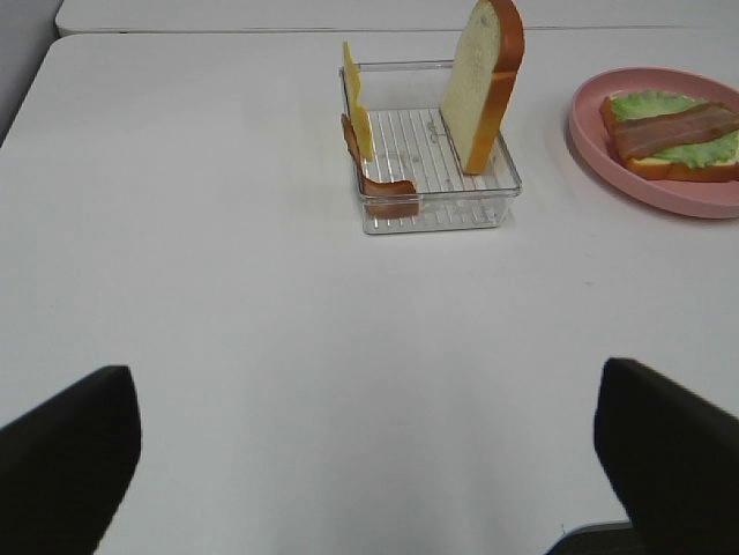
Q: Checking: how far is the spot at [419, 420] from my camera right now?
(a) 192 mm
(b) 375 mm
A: b
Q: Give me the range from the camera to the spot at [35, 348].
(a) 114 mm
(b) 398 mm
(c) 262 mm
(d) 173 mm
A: b
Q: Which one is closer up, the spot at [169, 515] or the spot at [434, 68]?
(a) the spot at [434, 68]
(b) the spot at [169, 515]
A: b
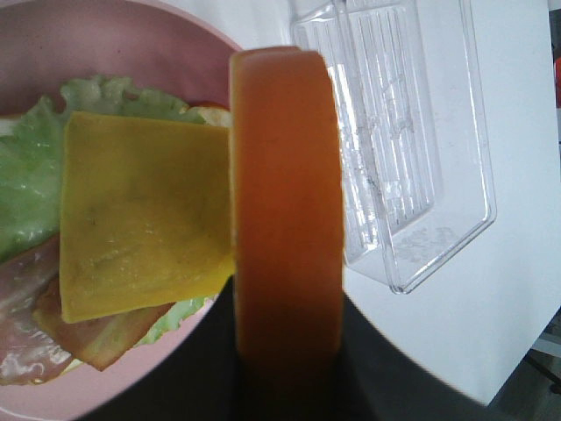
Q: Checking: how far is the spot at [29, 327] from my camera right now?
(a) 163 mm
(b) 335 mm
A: a
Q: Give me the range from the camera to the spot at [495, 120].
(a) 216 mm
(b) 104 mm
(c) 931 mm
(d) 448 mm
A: d
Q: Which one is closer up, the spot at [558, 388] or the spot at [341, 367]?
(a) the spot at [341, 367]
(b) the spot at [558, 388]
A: a
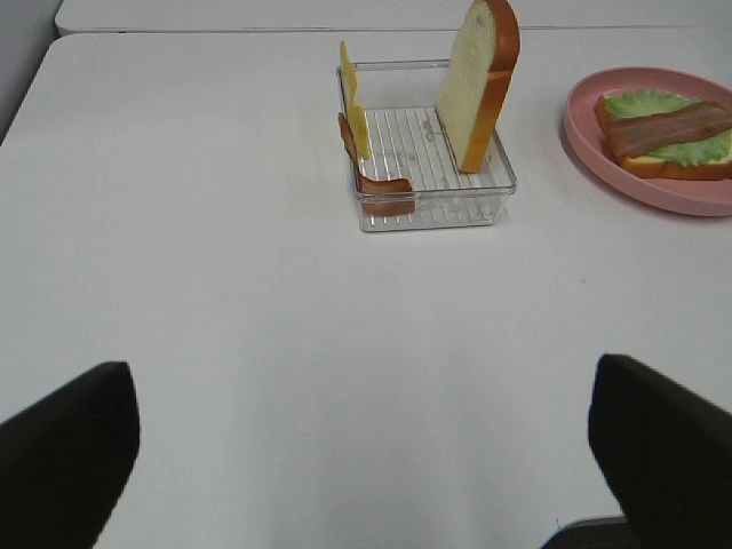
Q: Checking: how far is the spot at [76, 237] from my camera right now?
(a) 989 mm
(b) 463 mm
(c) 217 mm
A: b
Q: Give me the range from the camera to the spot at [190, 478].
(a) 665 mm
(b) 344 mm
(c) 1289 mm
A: b
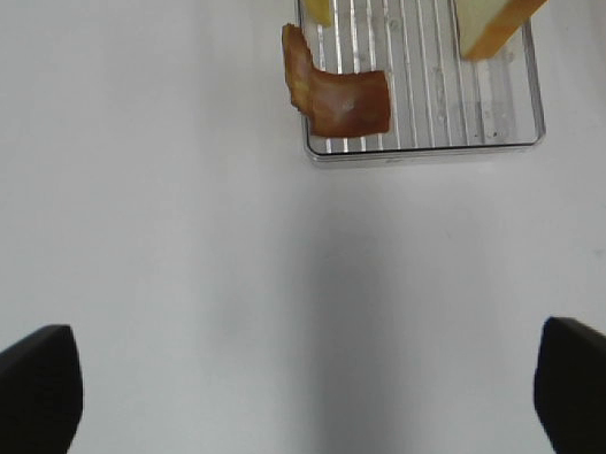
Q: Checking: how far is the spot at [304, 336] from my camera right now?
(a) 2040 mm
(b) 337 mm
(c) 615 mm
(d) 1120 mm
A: b
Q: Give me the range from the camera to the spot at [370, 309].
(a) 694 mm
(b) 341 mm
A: b
